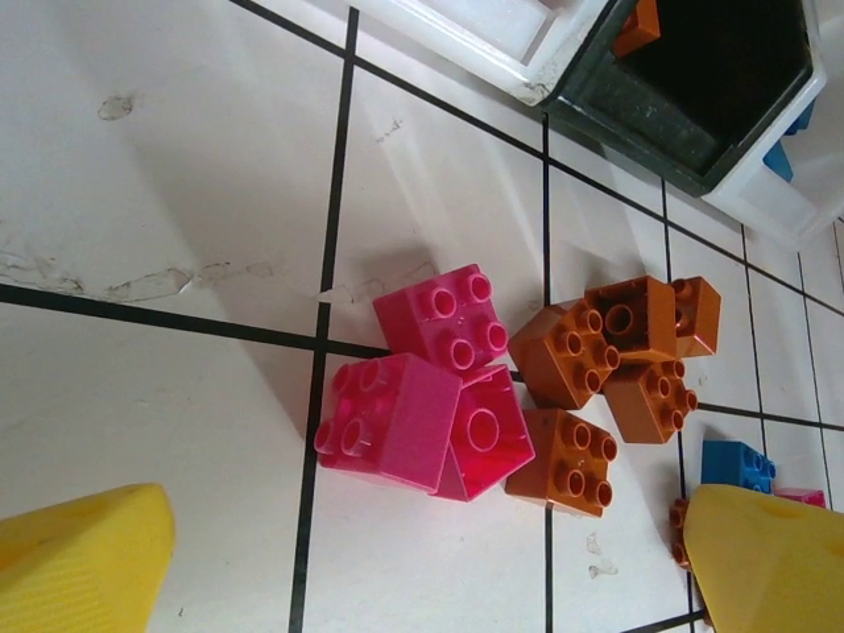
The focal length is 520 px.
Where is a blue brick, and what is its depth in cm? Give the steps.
Position in the image: (731, 462)
Edge pixels: (703, 459), (775, 471)
Size in pixels = √((775 − 703)² + (471 − 459)²) = 73 px
True size ≈ 3.8 cm
Depth = focal length × true size ÷ size in pixels = 520 × 3.8 ÷ 73 = 27.1 cm
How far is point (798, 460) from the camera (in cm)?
34.4
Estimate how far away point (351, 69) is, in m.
0.177
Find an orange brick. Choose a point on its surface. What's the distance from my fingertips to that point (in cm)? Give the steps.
Where the fingertips would meet: at (427, 509), depth ≈ 9.4 cm
Orange brick: at (575, 451), depth ≈ 18.4 cm
Ahead = object depth − fingertip depth = 18.4 − 9.4 = 9.0 cm
Right of the fingertips ≈ 5.4 cm
Down from the fingertips ≈ 1.3 cm
Distance = √(ahead² + right² + down²) = √(9.0² + 5.4² + 1.3²) = 10.6 cm
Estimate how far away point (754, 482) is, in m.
0.259
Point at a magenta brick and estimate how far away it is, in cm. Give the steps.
Position in the image: (491, 445)
Edge pixels: (479, 494), (509, 374)
Size in pixels = √((509 − 479)² + (494 − 374)²) = 124 px
True size ≈ 3.8 cm
Depth = focal length × true size ÷ size in pixels = 520 × 3.8 ÷ 124 = 15.9 cm
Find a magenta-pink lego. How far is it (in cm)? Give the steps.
Position in the image: (441, 319)
Edge pixels: (388, 344), (494, 309)
Size in pixels = √((494 − 388)² + (344 − 309)²) = 112 px
True size ≈ 3.6 cm
Depth = focal length × true size ÷ size in pixels = 520 × 3.6 ÷ 112 = 16.7 cm
